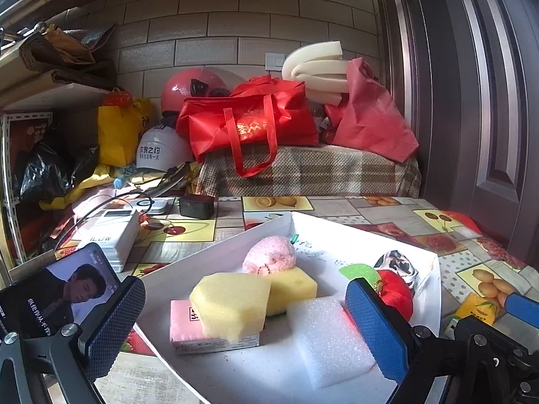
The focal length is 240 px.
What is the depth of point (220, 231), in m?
0.422
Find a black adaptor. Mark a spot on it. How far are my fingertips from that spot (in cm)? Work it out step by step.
Where the fingertips would meet: at (245, 277), depth ≈ 13.1 cm
Black adaptor: at (196, 206), depth ≈ 47.4 cm
Forward = object depth - fingertip depth = 47.4 - 13.1 = 34.3 cm
Right of the fingertips ≈ -9.6 cm
Down from the fingertips ≈ -4.9 cm
Distance = sqrt(forward^2 + right^2 + down^2) = sqrt(34.3^2 + (-9.6)^2 + (-4.9)^2) = 36.0 cm
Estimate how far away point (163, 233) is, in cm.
41.1
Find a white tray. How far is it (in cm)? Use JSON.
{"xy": [434, 283], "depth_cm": 21.3}
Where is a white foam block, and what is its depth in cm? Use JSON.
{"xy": [331, 346], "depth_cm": 16.4}
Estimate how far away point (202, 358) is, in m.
0.173
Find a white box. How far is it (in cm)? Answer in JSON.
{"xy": [111, 232], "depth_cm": 31.3}
